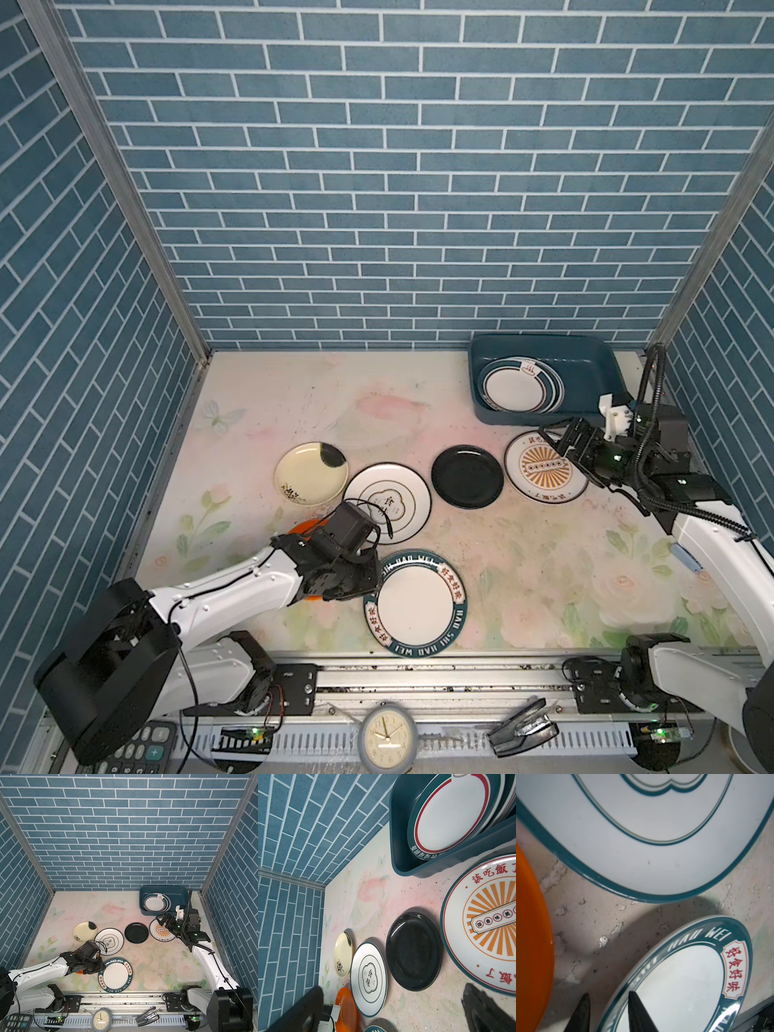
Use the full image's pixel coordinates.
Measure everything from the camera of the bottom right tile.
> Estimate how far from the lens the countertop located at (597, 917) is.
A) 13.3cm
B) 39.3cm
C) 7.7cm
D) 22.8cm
C
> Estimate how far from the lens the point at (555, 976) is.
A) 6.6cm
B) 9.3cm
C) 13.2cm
A
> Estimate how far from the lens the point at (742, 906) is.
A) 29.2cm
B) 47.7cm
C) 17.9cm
C
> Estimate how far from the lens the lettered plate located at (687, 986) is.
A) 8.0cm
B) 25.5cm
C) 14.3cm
C
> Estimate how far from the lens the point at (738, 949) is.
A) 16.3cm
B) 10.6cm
A
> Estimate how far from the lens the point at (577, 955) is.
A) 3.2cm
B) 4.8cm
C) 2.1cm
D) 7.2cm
D
